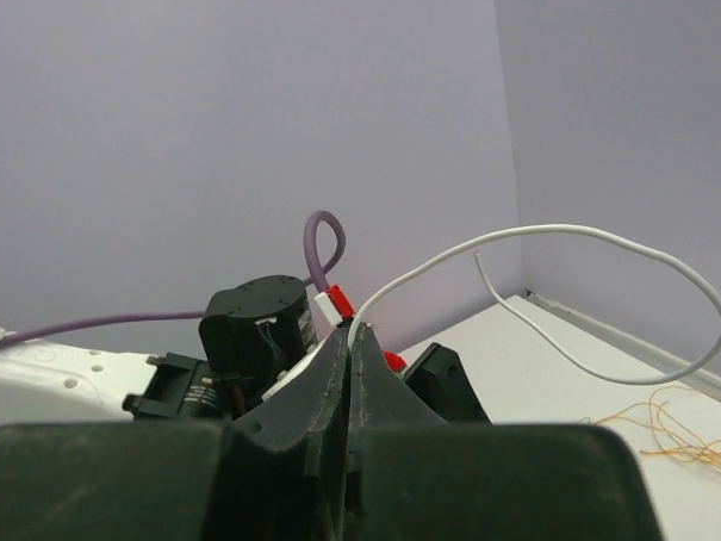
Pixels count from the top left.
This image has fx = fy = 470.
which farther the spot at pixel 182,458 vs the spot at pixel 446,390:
spot at pixel 446,390
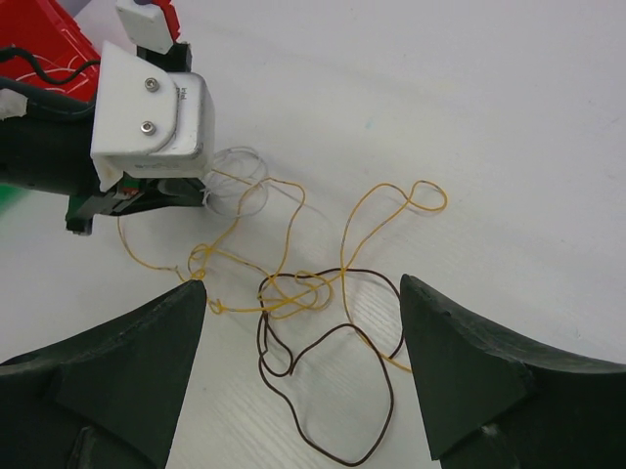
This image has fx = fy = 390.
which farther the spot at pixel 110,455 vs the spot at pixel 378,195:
spot at pixel 378,195
